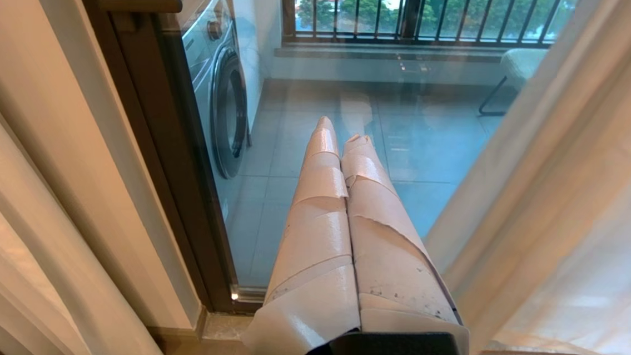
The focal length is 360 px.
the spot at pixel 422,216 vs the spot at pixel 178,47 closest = the spot at pixel 178,47
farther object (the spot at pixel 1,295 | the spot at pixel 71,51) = the spot at pixel 1,295
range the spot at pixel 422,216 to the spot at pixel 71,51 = 0.79 m
